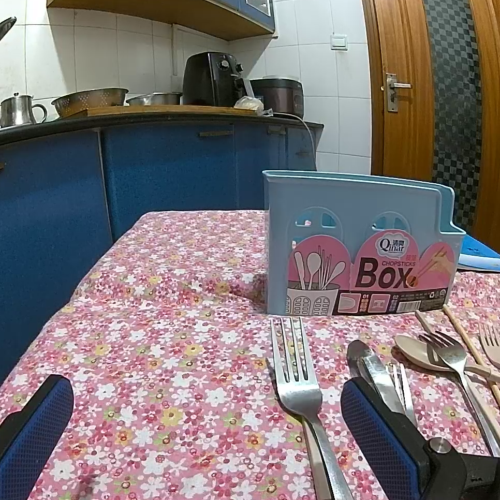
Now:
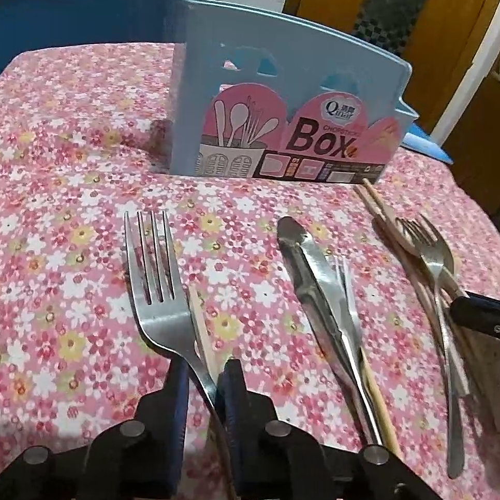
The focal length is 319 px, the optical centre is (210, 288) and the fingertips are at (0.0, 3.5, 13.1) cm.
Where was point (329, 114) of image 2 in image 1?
[384, 250]
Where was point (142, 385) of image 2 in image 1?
[220, 447]
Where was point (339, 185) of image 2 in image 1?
[407, 313]
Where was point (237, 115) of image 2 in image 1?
[312, 262]
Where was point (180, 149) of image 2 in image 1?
[273, 294]
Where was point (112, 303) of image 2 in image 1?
[209, 393]
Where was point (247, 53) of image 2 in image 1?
[312, 212]
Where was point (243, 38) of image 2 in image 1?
[307, 200]
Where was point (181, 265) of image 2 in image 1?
[266, 373]
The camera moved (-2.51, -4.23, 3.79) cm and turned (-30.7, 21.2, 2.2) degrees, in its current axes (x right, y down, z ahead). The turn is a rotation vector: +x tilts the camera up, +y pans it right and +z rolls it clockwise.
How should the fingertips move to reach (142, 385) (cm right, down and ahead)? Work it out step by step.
Match in image 1: (220, 447)
Lens distortion: too large to triangulate
Estimated depth ≈ 12.2 cm
Right of the camera ≈ -2.7 cm
Down from the camera ≈ 3.9 cm
From the fingertips = (right, down, depth) − fingertips = (-2.7, 3.9, 12.2) − (0.0, 3.5, 13.1) = (-2.7, 0.4, -0.9) cm
Would closing now pinch that exact spot? maybe
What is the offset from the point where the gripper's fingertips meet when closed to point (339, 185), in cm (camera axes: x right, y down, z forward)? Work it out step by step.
Match in image 1: (407, 313)
Lens distortion: too large to triangulate
Estimated depth ≈ 22.5 cm
Right of the camera ≈ 10.1 cm
Down from the camera ≈ -8.0 cm
From the fingertips = (right, down, depth) − fingertips = (10.1, -8.0, 22.5) − (0.0, 3.5, 13.1) = (10.1, -11.5, 9.4) cm
Would closing now pinch that exact spot? no
